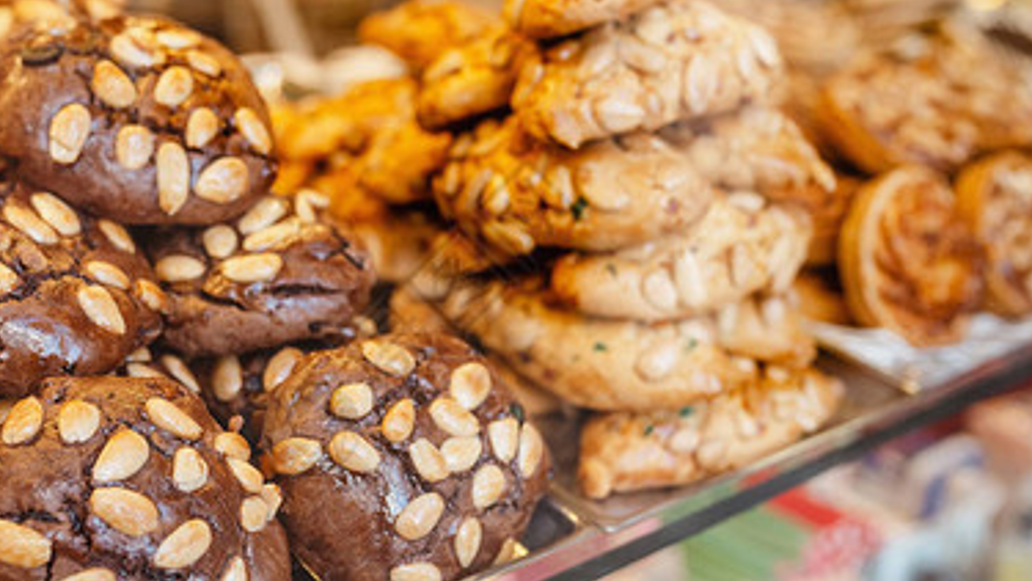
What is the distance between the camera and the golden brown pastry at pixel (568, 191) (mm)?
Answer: 470 mm.
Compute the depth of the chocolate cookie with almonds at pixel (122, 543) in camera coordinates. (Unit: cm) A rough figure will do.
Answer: 37 cm.
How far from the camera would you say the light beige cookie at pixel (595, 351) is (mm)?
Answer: 490 mm.
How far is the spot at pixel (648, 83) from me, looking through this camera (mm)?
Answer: 464 mm.
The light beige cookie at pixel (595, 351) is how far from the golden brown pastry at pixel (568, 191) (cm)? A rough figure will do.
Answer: 6 cm.
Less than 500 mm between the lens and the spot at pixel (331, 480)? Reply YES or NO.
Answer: YES.
